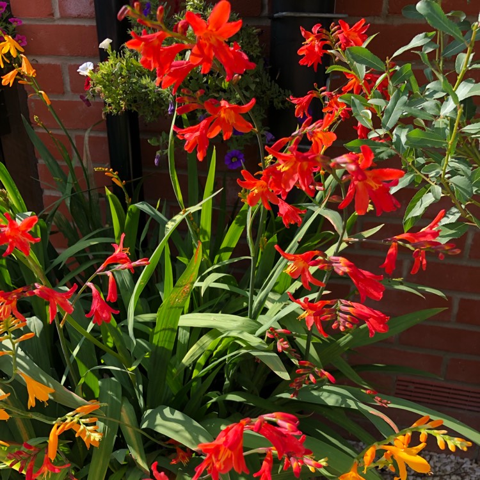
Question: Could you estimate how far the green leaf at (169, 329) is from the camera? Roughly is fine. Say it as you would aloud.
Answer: four feet

